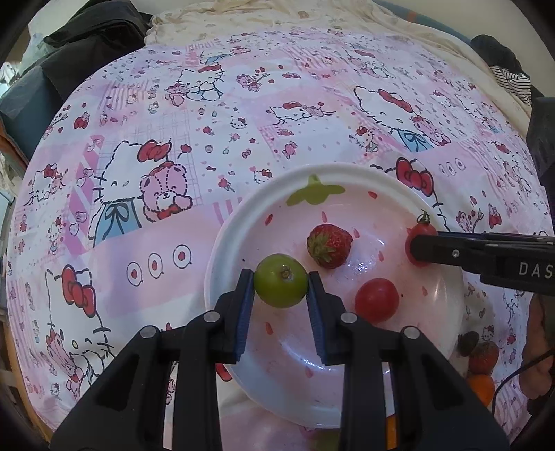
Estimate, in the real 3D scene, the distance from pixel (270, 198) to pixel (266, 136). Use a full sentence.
The actual distance between pixel (270, 198) and pixel (266, 136) is close to 2.9 in.
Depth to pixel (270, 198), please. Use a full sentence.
The distance between the lens and pixel (270, 198) is 6.2 in.
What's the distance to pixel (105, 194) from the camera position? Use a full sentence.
Pixel (105, 194) has a depth from the camera of 6.0 in.
